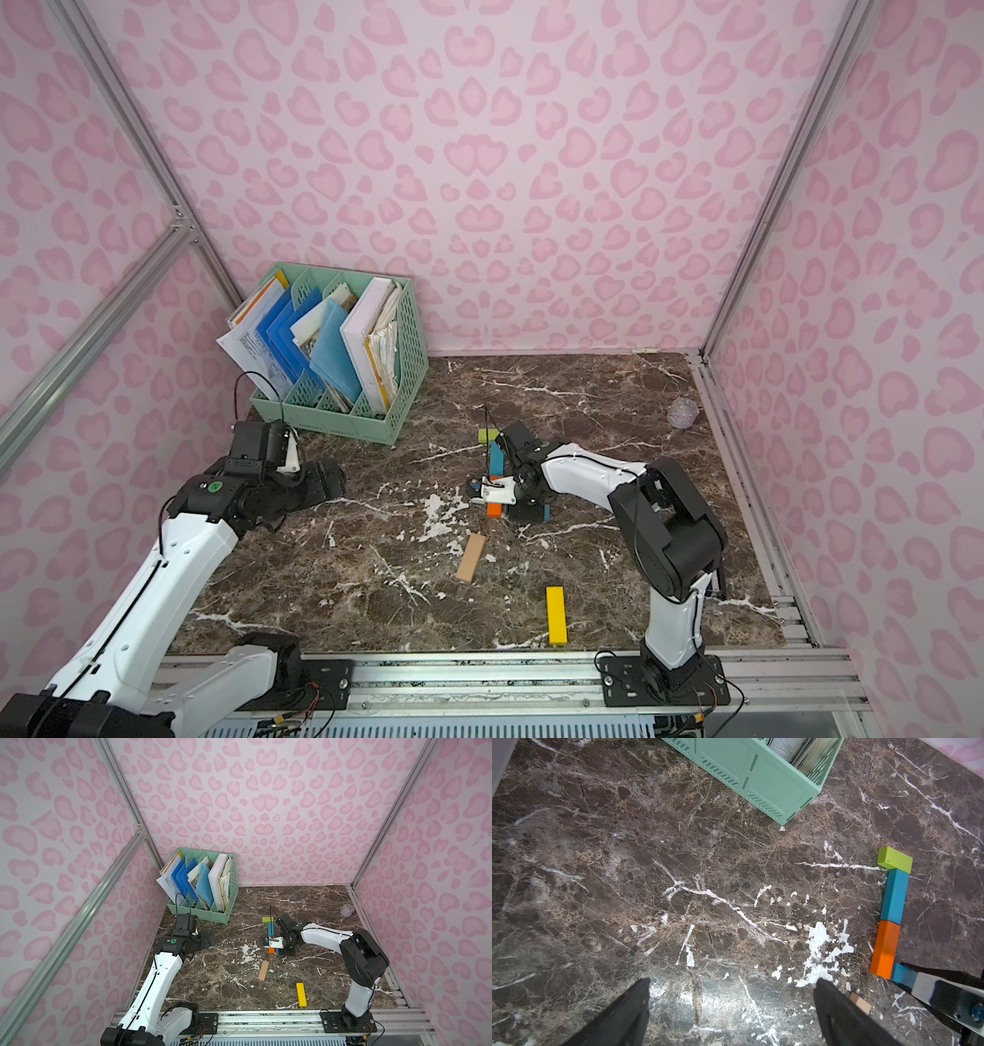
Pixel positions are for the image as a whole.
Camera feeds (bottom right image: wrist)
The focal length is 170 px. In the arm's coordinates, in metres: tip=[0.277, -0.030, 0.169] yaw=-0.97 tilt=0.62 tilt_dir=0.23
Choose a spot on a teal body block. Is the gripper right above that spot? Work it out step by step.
Teal body block: at (902, 973)
Where the gripper would land: (704, 941)
Gap right in the image ~ 0.324 m
Gap up in the image ~ -0.057 m
Image right, in the arm's axes = (cos(yaw), sin(yaw)) = (cos(-0.97), sin(-0.97)) = (0.565, -0.825)
Image up, in the arm's axes = (-sin(yaw), cos(yaw)) = (0.825, 0.565)
Move = gap right * image right + gap up * image up = 0.324 * (0.565, -0.825) + (-0.057) * (0.825, 0.565) = (0.136, -0.300) m
New position = tip + move = (0.277, -0.030) + (0.136, -0.300) = (0.413, -0.330) m
Distance to move = sqrt(0.136**2 + (-0.300)**2) = 0.329 m
Lined up (within 0.02 m)? 0.329 >= 0.02, so no
